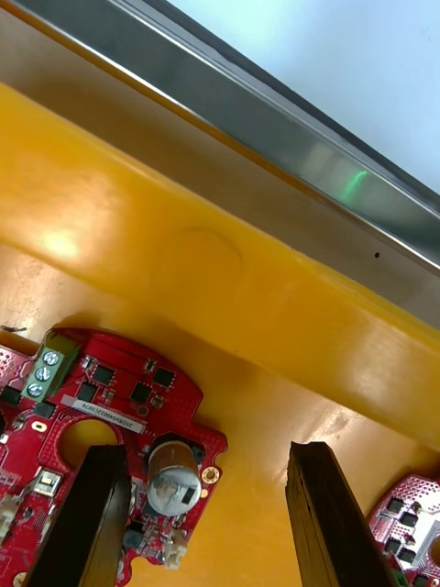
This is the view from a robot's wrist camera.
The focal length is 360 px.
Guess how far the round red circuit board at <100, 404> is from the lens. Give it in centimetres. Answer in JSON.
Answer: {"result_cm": 11.5}
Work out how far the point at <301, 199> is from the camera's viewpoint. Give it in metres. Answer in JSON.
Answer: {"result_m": 0.111}
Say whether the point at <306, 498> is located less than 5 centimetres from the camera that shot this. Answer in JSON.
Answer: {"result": false}
